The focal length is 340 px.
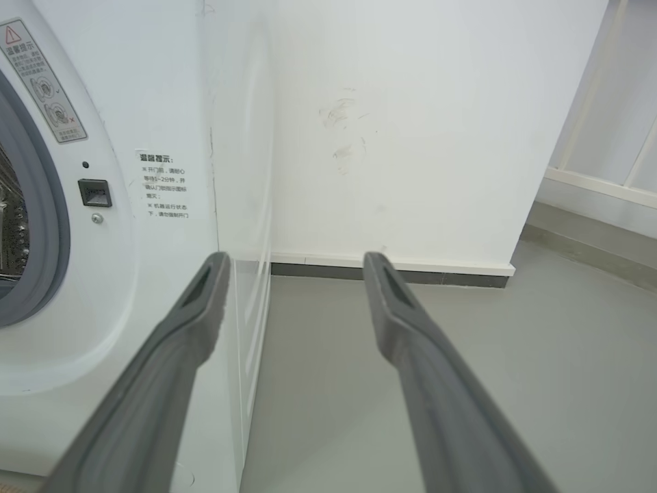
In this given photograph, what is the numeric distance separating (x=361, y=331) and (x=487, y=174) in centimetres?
50.5

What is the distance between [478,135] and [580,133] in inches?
30.69

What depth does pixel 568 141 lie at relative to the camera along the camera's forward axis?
1357 mm

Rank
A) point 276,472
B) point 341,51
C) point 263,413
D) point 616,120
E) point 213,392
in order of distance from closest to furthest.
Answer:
1. point 213,392
2. point 276,472
3. point 263,413
4. point 341,51
5. point 616,120

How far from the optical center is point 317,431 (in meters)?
0.608

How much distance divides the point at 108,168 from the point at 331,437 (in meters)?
0.565

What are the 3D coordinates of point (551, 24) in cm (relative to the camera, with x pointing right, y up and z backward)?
(47.1, 46.9, -73.6)

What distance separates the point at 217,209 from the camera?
247 millimetres

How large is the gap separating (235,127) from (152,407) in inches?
10.97

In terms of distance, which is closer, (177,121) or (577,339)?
(177,121)

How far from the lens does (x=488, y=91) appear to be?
31.31 inches

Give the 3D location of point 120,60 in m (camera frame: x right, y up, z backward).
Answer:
(-0.126, 0.113, -0.188)

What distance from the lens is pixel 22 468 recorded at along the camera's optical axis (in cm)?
43.1

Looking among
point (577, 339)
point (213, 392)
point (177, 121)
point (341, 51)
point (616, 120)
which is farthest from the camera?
point (616, 120)

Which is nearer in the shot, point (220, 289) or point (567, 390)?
point (220, 289)

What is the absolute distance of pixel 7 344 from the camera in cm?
33.0

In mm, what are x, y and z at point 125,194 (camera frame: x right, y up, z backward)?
(-160, 41, -249)

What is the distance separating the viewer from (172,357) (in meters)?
0.072

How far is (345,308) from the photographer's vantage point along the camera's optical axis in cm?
90.8

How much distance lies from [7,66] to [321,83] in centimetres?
65.2

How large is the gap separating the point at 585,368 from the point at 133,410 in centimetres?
99.6

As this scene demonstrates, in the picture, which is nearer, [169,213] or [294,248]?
[169,213]

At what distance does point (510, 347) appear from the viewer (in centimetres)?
84.4
